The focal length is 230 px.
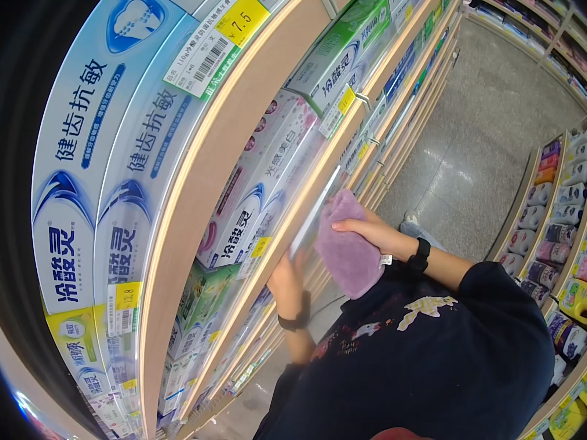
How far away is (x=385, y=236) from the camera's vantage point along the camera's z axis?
335 millimetres

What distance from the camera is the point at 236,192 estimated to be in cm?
23.9

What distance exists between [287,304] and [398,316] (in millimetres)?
216

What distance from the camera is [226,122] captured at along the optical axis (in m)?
0.14

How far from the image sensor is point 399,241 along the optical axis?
1.092 feet

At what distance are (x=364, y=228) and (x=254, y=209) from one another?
0.574 ft

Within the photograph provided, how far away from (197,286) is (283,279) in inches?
6.85

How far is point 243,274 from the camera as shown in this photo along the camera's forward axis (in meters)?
0.33

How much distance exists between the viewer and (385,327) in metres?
0.24

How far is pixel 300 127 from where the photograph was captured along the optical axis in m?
0.24

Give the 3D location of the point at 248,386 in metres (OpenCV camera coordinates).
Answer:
(-0.531, 1.861, 1.966)

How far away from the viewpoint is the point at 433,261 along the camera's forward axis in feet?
1.02

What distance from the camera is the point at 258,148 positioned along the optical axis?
0.746ft

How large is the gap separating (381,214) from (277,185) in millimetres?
1248

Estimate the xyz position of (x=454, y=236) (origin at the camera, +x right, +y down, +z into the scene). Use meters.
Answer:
(1.038, 0.113, 1.182)

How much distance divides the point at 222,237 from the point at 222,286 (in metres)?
0.10

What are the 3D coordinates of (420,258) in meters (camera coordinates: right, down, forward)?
(0.203, 0.063, 0.316)

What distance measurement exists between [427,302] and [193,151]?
30.1cm
